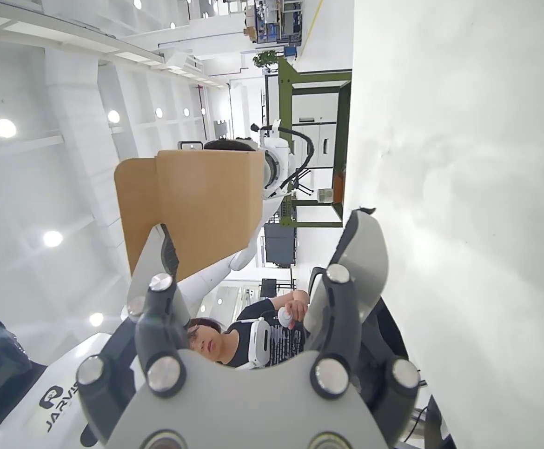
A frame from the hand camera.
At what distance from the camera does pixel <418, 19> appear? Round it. Approx. 0.24 m.
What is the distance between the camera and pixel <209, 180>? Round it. Approx. 0.15 m.
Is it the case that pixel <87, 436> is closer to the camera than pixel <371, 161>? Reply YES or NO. YES.
